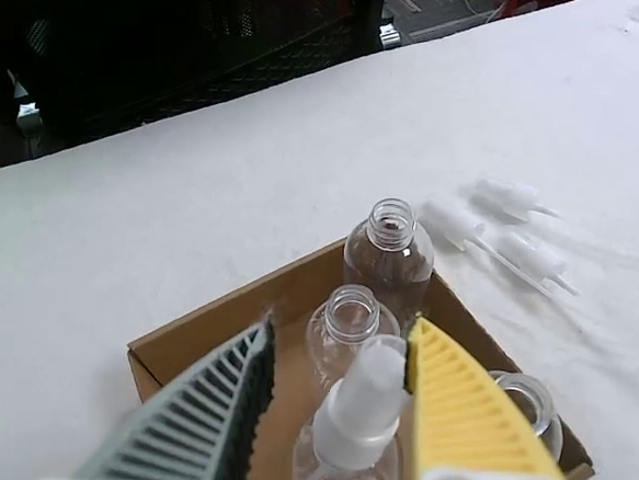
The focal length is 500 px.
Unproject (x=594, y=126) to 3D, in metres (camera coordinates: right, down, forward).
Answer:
(0.189, -0.078, 0.348)

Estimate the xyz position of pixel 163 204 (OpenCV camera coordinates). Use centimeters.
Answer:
(-10.1, -2.3, 32.0)

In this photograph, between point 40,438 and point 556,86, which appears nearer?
point 40,438

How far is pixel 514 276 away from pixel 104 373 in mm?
239

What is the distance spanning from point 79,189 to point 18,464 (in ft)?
0.547

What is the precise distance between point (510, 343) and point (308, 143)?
17.9 cm

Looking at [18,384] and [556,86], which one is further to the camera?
[556,86]

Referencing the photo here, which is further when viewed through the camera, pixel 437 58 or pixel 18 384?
pixel 437 58

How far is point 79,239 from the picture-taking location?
1.011 feet

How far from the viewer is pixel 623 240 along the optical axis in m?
0.308

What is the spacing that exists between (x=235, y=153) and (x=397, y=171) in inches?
4.37

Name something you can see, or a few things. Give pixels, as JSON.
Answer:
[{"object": "capped bottle", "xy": [339, 460]}]

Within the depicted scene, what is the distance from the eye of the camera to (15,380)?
26.7 centimetres

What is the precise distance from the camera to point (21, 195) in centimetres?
32.5

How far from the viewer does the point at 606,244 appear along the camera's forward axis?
30.7 centimetres

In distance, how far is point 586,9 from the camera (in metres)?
0.407

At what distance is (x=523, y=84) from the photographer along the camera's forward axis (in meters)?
0.367

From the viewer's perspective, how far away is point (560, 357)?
274 mm
